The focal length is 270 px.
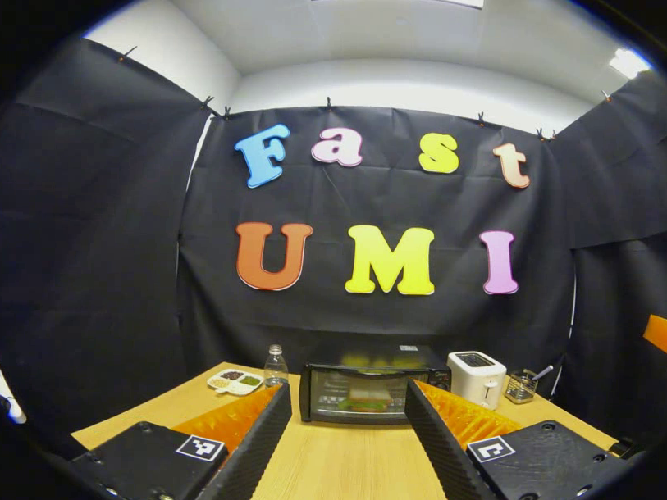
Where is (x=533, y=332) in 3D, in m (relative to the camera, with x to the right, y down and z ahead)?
(0.811, 0.363, 0.787)

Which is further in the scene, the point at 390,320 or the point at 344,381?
the point at 390,320

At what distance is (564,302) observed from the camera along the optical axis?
0.776m

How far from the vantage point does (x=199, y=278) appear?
0.979 meters

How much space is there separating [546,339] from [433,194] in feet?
2.828

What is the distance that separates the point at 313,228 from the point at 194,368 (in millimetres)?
865

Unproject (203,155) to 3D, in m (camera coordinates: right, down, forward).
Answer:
(-0.647, -0.542, 1.108)

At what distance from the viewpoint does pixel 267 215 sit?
106.2 centimetres

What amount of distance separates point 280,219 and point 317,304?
419 millimetres

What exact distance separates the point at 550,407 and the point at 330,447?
0.596 m

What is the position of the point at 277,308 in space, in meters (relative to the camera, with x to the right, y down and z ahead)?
(-0.213, 0.247, 0.951)

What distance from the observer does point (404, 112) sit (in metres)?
1.098

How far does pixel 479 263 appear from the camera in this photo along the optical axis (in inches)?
35.30

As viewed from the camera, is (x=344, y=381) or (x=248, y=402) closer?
(x=248, y=402)

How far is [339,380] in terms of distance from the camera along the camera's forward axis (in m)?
0.491

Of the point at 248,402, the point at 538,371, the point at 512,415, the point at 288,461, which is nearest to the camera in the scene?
the point at 248,402

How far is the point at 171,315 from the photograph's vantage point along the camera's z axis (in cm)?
88.5

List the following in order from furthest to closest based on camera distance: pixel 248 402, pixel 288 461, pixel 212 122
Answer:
pixel 212 122 → pixel 288 461 → pixel 248 402

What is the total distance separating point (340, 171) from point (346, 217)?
0.233 m

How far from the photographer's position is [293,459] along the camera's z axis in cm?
34.4

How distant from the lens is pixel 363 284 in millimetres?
951

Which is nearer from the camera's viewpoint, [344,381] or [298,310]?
[344,381]

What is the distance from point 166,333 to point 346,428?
0.796m
